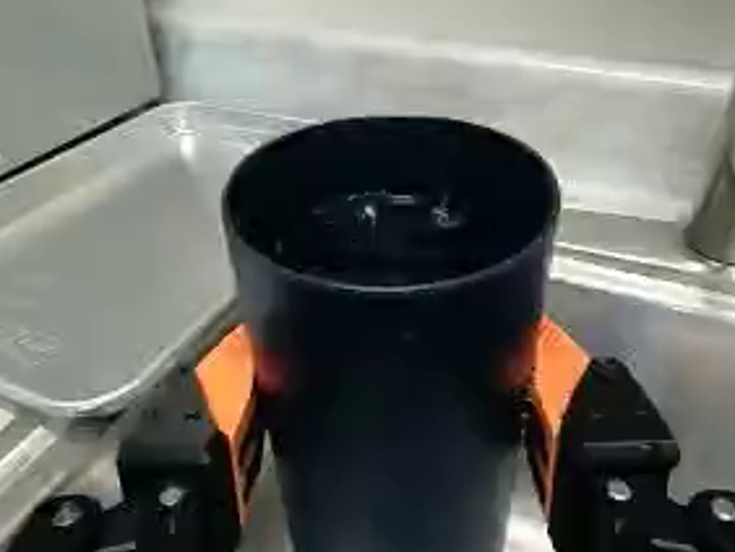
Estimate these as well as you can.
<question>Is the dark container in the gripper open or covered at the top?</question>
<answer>It is open at the top.</answer>
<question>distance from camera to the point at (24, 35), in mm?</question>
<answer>434</answer>
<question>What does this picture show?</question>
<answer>It shows a gripper with orange pads holding a dark cylindrical container in front of shiny metal surfaces.</answer>
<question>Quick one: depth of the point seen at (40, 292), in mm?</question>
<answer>393</answer>
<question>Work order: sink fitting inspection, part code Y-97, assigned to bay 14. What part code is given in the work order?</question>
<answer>The part code is Y-97.</answer>
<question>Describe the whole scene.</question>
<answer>A gripper with black jaws and orange pads is holding a dark, round container by its sides. Behind it are shiny metal surfaces that look like a sink or counter, with a shallow, clear or silvery tray on the left. Part of a grey, rounded object shows at the right edge.</answer>
